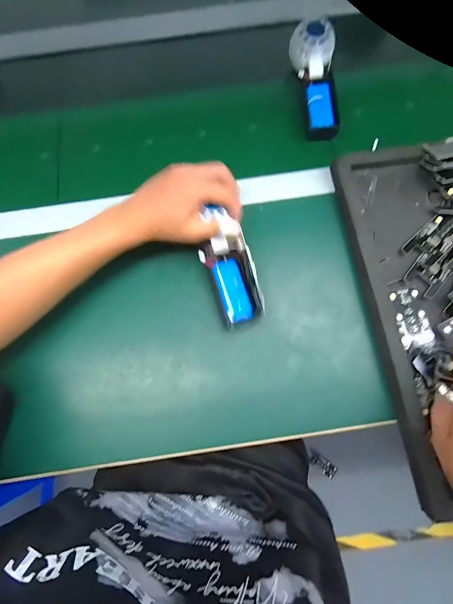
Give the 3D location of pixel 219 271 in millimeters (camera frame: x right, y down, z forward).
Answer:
(-8, -36, 364)

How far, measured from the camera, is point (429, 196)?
400 millimetres

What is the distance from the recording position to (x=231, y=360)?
0.408 m

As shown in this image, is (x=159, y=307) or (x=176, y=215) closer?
(x=176, y=215)

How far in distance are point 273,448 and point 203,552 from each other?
0.194 metres

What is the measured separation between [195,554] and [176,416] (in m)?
0.150

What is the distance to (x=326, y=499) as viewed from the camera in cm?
94.6

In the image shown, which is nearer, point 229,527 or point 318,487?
point 229,527

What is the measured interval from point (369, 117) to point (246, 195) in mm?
216

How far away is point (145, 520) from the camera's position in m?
0.333

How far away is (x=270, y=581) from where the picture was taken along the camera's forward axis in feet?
0.907

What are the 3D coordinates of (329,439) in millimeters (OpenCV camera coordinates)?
(321, 429, 958)

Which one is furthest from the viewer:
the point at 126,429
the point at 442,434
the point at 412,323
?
the point at 126,429

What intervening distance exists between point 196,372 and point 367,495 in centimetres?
83.6

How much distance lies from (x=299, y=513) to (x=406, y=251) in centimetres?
37.1

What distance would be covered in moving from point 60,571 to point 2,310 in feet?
0.754

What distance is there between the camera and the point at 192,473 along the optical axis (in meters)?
0.430

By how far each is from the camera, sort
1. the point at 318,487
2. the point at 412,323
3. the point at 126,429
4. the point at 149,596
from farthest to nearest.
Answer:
1. the point at 318,487
2. the point at 126,429
3. the point at 412,323
4. the point at 149,596

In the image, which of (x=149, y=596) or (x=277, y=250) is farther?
(x=277, y=250)

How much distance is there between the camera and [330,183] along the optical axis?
1.388 ft

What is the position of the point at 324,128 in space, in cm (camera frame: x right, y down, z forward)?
(13.9, -24.5, 43.3)

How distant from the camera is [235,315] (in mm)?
360

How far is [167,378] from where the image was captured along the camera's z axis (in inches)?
16.36
